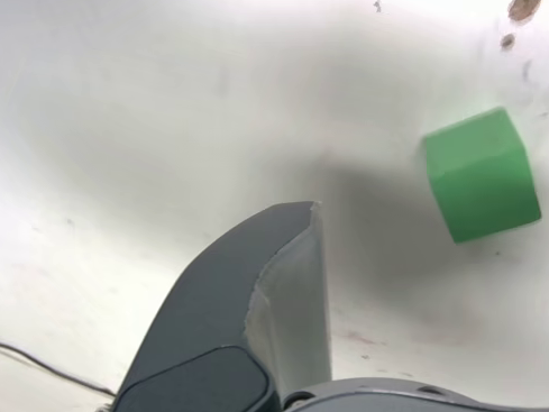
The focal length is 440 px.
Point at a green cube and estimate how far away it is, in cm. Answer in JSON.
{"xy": [477, 162], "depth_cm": 17.8}
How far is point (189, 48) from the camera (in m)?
0.20
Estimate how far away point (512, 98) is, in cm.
19.7
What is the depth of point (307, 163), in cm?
23.3
